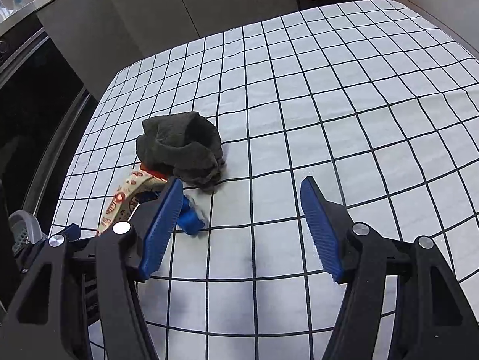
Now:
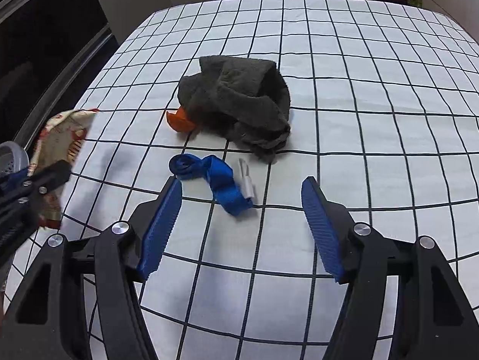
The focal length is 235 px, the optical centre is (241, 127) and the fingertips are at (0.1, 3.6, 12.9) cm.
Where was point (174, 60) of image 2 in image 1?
[137, 117]
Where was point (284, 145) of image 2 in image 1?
[221, 177]
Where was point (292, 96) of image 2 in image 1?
[225, 132]
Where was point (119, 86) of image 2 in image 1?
[98, 149]
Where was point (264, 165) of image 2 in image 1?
[208, 196]
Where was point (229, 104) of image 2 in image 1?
[166, 156]
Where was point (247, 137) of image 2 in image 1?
[185, 178]
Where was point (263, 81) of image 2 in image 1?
[187, 132]
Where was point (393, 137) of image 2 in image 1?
[322, 146]
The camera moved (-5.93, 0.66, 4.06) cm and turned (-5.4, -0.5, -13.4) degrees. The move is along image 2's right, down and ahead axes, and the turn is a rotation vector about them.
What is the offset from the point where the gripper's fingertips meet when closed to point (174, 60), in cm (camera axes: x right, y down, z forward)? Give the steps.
In image 1: (137, 117)
Lens distortion: too large to triangulate
Depth by eye ≈ 31.1 cm
Right of the camera ≈ -9.4 cm
Down from the camera ≈ -9.4 cm
Offset = (right, down, depth) - fingertips = (-9.4, -9.4, 31.1) - (0.1, 3.6, 12.9) = (-9.5, -13.0, 18.2) cm
Is that point where the fingertips would close? no
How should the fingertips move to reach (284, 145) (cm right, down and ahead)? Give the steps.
In image 1: (221, 177)
Lens distortion: small
Without the rotation = (221, 177) rotated by (5.4, 0.5, 13.4) degrees = (215, 149)
Disparity in x = 215 - 284 = -69 px
Pixels from centre = 215 - 241 = -26 px
Depth = (focal length · move right - pixels from centre · move ahead) / disparity = (235 · (-5.93) - (-26) · 4.06) / (-69) = (-1393.55 - (-105.56)) / (-69) = -1287.99 / (-69) = 18.7 cm
Right of the camera = (x - centre x) · depth / focal length = (284 - 241) · 18.7 / 235 = 3.4 cm
Down from the camera = (y - centre y) · depth / focal length = (145 - 127) · 18.7 / 235 = 1.4 cm
Offset = (right, down, depth) - fingertips = (3.4, 1.4, 18.7) - (0.1, 3.6, 12.9) = (3.3, -2.2, 5.8) cm
Is that point where the fingertips would close? no
